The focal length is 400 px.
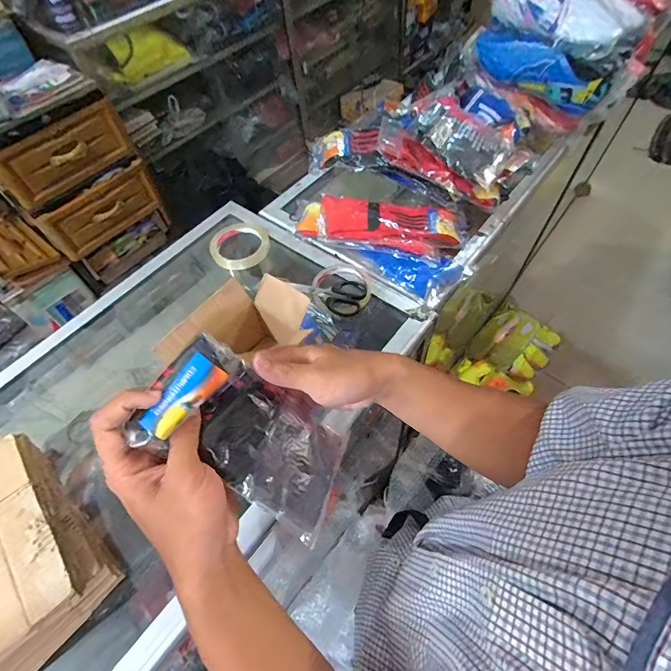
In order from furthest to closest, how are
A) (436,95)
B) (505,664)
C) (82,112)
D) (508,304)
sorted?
(508,304) → (82,112) → (436,95) → (505,664)

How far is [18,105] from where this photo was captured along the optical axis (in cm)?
126.5

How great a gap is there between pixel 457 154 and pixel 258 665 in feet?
2.357

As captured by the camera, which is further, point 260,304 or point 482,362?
point 482,362

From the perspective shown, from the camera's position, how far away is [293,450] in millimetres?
337

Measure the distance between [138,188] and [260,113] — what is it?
80.6 cm

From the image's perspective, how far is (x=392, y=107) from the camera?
83.0 centimetres

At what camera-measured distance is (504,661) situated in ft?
0.761

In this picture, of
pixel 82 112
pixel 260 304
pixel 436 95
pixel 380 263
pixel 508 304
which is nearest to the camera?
pixel 260 304

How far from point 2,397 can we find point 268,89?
1.865m

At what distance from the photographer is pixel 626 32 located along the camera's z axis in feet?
2.317

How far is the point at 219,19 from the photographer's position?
1.650m

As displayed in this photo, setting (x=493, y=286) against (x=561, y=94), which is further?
(x=493, y=286)

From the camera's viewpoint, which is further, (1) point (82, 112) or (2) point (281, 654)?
(1) point (82, 112)

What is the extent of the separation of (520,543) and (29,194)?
5.262 feet

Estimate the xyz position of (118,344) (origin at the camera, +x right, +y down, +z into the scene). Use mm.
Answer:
(-1021, 42, 1866)

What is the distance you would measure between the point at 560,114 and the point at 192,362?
3.000ft

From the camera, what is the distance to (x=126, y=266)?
176.0cm

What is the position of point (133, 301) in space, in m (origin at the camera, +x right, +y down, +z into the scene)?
(-0.926, -0.157, 1.820)

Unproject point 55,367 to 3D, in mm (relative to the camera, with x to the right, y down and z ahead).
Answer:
(-1260, 145, 1782)

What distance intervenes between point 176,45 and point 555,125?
1548 millimetres

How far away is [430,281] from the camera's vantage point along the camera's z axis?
2.029ft

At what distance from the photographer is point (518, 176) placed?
2.320 feet
